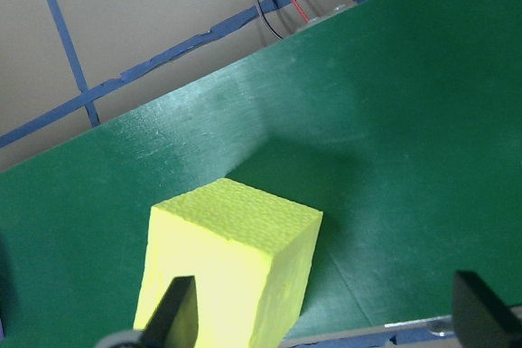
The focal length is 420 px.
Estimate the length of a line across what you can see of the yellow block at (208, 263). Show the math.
True size ≈ 8.0 cm
Edge pixels: (146, 249), (306, 286)
Size in the image = √((306 − 146)² + (286 − 249)²) = 164 px
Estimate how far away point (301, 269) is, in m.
0.201
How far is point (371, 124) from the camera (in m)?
0.197
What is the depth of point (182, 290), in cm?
13.2
